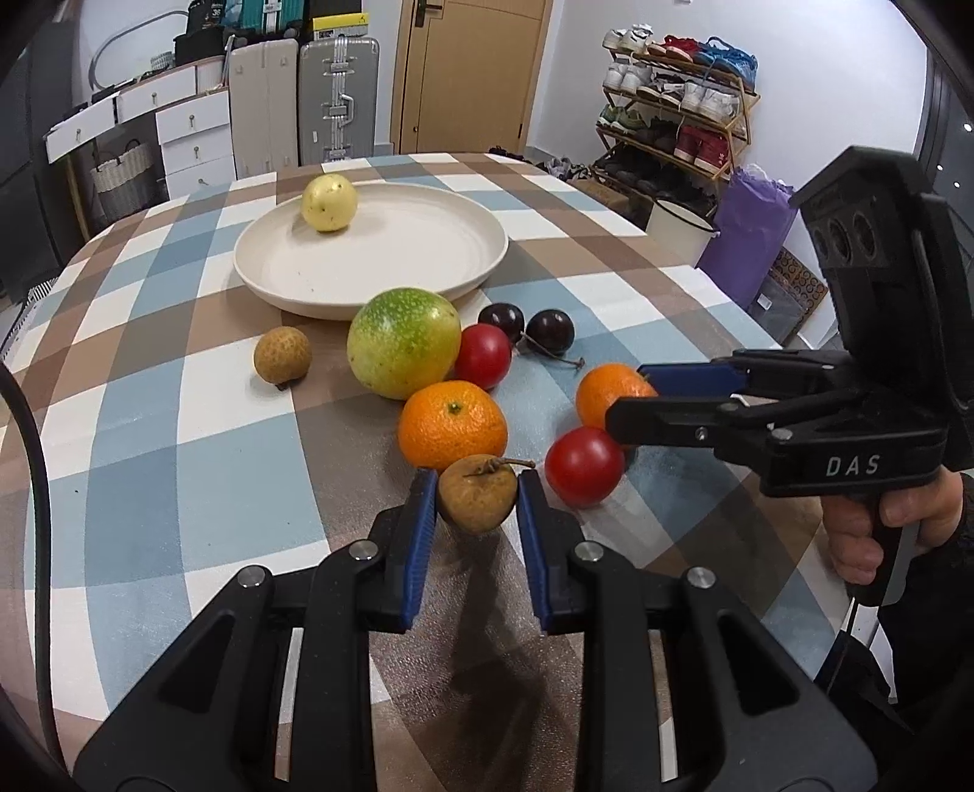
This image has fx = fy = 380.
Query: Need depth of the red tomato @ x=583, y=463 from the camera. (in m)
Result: 0.16m.
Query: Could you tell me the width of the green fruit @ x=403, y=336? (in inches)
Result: 2in.
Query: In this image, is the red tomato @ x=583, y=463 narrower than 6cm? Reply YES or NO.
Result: YES.
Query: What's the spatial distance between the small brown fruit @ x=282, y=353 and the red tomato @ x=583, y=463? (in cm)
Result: 16cm.
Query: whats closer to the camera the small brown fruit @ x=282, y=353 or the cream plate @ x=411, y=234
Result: The small brown fruit.
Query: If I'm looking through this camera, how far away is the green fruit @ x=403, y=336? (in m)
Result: 0.17m.
